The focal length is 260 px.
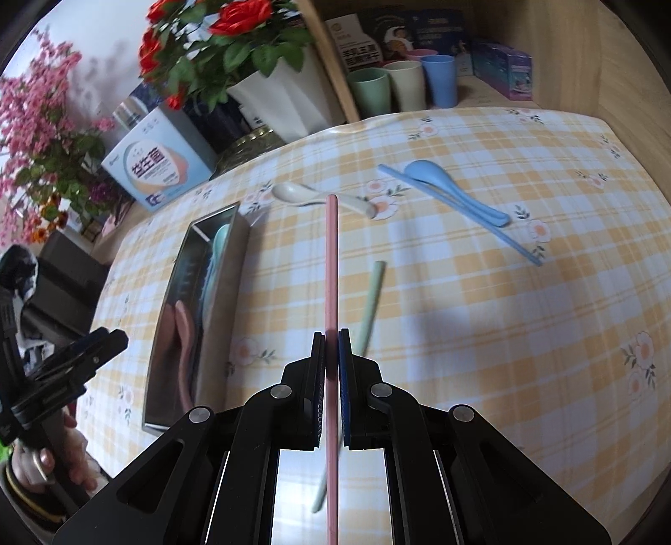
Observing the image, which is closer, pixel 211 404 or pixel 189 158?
pixel 211 404

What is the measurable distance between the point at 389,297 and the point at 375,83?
0.346 metres

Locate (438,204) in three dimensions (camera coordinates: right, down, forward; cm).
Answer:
(11.0, -7.3, 25.8)

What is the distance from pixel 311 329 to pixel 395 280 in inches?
3.46

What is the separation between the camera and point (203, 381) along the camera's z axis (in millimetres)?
193

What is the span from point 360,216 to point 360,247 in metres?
0.044

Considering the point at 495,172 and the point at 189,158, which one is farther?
the point at 189,158

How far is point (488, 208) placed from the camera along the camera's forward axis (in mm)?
224

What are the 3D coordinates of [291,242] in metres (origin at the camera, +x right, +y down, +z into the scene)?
(-0.050, -0.035, 0.297)

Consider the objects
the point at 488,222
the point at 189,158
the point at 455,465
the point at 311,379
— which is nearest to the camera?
the point at 455,465

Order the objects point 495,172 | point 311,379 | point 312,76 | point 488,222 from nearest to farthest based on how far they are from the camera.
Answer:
1. point 311,379
2. point 488,222
3. point 495,172
4. point 312,76

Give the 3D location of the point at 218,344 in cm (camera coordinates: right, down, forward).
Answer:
(-11.4, 7.0, 23.0)

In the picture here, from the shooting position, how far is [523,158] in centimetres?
25.4

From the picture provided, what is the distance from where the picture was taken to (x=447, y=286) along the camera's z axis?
0.209 meters

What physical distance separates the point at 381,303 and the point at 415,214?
106mm

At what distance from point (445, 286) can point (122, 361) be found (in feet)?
1.551

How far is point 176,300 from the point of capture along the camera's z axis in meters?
0.280

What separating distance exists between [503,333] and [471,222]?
0.116 m

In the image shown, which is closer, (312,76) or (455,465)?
(455,465)

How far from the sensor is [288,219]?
0.321m

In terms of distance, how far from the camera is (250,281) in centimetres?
28.6

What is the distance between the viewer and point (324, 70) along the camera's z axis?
0.322 m

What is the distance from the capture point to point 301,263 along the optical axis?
274mm
